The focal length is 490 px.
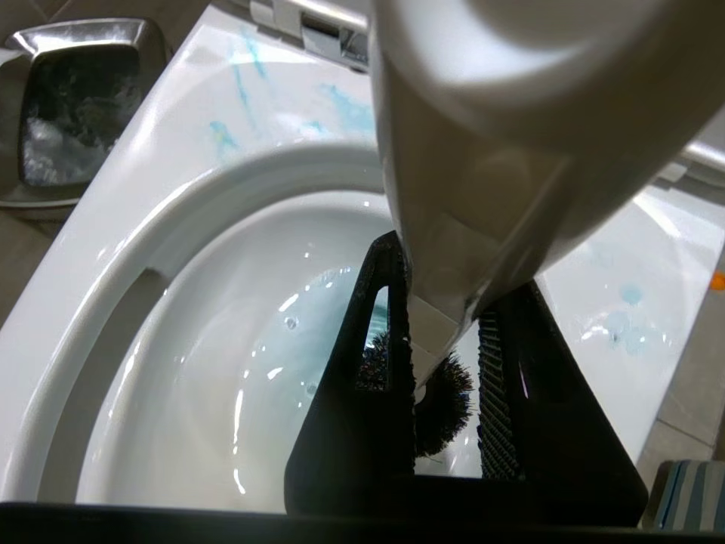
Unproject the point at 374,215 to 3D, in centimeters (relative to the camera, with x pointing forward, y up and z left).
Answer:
(39.3, 4.6, -1.0)

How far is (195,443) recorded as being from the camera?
0.388 metres

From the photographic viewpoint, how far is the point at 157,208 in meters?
0.322

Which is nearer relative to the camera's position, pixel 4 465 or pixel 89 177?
pixel 4 465

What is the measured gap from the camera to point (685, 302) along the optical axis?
28.1cm

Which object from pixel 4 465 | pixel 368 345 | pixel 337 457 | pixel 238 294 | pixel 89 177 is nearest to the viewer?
pixel 337 457

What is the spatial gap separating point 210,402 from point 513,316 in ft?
1.180

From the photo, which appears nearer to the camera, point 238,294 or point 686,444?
point 238,294

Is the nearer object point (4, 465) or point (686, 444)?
point (4, 465)

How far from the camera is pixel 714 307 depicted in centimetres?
68.7

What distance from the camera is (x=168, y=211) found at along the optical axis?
32.5cm

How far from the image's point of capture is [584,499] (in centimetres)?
6.4

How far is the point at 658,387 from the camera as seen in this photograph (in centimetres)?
26.8

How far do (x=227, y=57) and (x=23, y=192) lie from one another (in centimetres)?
26.7

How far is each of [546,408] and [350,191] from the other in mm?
322

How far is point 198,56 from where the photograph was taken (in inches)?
14.06

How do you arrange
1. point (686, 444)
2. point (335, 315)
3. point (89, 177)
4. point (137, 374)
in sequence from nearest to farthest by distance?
point (137, 374)
point (335, 315)
point (89, 177)
point (686, 444)

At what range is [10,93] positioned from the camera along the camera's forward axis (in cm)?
49.8

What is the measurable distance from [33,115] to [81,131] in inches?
2.21

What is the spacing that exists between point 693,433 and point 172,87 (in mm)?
741

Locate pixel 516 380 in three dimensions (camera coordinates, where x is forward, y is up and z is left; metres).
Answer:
(0.081, -0.018, -0.026)

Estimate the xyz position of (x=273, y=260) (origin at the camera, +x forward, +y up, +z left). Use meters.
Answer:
(0.412, 0.011, 0.074)

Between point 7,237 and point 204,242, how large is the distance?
441 mm
